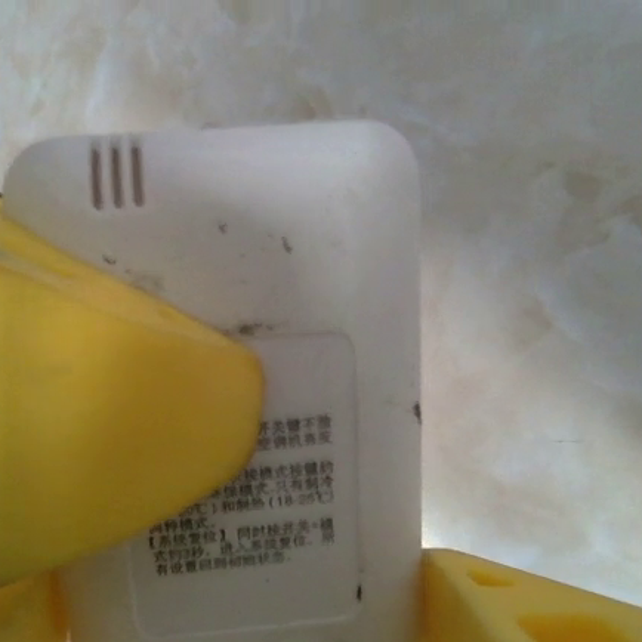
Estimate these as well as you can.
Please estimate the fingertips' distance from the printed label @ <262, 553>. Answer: approx. 0.016 m
